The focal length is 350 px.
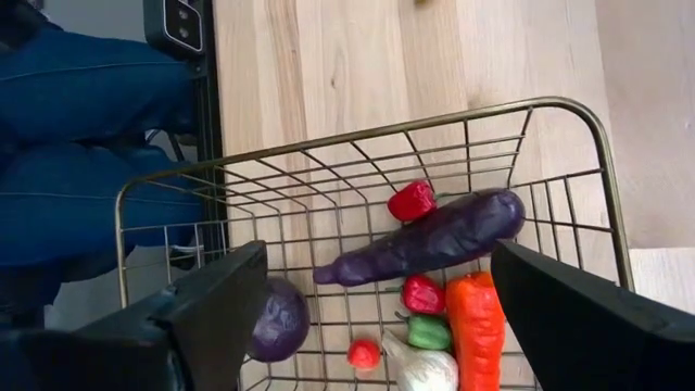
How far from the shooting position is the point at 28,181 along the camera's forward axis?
0.598 metres

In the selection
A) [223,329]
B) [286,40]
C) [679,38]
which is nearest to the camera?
[223,329]

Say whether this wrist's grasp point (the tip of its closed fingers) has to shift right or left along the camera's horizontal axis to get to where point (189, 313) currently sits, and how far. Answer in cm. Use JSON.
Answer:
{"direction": "left", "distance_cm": 3.9}

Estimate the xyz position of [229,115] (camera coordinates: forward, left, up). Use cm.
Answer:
(36.2, 11.9, 8.3)

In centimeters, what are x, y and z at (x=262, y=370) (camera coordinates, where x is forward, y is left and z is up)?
(34.5, 8.2, -17.1)

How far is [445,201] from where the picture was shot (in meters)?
0.293

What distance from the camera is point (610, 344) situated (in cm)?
6.5

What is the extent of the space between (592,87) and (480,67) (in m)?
0.081

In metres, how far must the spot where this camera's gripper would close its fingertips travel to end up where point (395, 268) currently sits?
0.172

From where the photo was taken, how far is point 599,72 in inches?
10.15

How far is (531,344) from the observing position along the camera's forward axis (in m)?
0.089

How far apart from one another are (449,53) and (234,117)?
0.215m

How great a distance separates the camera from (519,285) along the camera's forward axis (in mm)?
93

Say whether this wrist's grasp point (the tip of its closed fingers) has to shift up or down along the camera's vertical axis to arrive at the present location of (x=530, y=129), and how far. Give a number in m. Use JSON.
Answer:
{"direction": "up", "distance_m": 0.070}

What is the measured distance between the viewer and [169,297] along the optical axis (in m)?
0.068

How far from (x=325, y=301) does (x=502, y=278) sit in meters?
0.247

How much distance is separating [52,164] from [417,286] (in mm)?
673

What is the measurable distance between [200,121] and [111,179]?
38.1 centimetres

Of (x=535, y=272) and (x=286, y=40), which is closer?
(x=535, y=272)

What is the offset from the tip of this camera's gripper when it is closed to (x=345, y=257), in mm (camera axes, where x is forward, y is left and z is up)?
(187, 11, -33)

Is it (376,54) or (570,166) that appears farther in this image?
(376,54)

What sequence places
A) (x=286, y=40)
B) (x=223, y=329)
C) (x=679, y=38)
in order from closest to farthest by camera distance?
(x=223, y=329), (x=679, y=38), (x=286, y=40)

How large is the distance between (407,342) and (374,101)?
0.211 metres

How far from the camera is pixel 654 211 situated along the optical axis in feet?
0.811

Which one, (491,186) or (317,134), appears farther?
(317,134)

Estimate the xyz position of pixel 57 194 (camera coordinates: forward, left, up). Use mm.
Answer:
(606, 500, 3)

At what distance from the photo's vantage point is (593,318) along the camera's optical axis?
0.226 ft
